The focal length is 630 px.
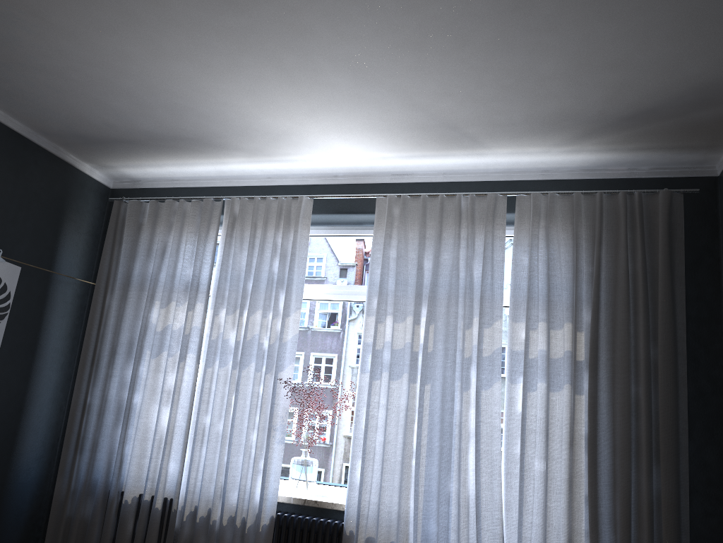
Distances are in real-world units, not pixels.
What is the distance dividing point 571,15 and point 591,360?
5.97 feet

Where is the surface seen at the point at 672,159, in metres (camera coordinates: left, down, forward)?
(-1.84, -0.72, 3.69)

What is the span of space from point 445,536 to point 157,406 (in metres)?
2.07

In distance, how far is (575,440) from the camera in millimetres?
3385

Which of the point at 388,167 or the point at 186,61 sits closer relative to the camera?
the point at 186,61

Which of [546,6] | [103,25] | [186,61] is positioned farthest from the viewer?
[186,61]

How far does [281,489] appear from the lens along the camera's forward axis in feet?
13.7

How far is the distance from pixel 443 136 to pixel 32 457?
347 centimetres

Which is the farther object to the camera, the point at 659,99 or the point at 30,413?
the point at 30,413

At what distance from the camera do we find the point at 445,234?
155 inches

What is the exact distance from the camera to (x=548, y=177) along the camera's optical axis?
3999mm

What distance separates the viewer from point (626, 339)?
3433 millimetres

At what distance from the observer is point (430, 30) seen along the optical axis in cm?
275

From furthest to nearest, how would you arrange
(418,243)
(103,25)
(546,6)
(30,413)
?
1. (30,413)
2. (418,243)
3. (103,25)
4. (546,6)

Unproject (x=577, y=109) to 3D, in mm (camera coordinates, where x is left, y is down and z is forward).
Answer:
(-1128, -893, 3263)

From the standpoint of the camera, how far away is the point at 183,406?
13.6ft

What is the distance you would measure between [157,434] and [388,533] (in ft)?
5.43

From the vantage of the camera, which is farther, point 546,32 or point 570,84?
point 570,84

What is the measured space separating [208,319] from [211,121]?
4.28 feet

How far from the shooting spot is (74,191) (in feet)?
15.1

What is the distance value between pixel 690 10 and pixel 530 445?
2.22 m

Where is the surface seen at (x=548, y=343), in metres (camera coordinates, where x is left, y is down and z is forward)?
(-1.06, 0.35, 3.55)

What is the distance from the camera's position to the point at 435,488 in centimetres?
355
